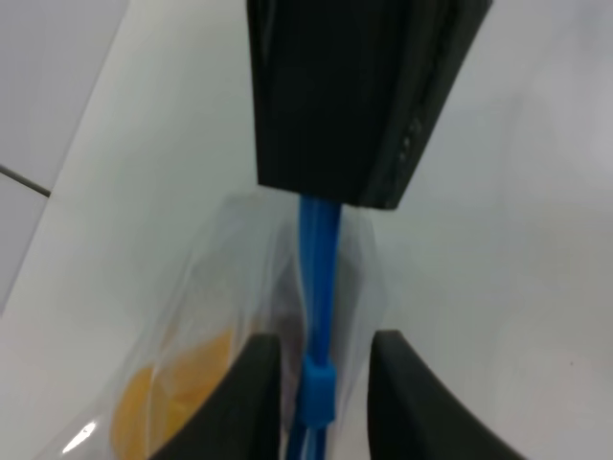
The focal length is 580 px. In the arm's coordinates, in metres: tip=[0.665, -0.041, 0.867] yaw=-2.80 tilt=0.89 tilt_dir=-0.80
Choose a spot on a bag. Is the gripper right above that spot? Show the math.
Bag: pixel (237, 289)
Where the gripper would land: (482, 420)
Error right in the image ≈ -0.143 m
Error up in the image ≈ 0.082 m
Image right, in the arm's axes = (cos(yaw), sin(yaw)) = (cos(-2.80), sin(-2.80)) = (-0.942, -0.335)
Image up, in the arm's axes = (-sin(yaw), cos(yaw)) = (0.335, -0.942)
Move = error right · image right + error up · image up = -0.143 · (-0.942, -0.335) + 0.082 · (0.335, -0.942) = (0.162, -0.029) m
Target = tip + move = (0.665, -0.041) + (0.162, -0.029) = (0.827, -0.070) m
Distance to move = √(0.162² + (-0.029)²) = 0.165 m
Lined up (within 0.02 m)? 0.165 ≥ 0.02, so no
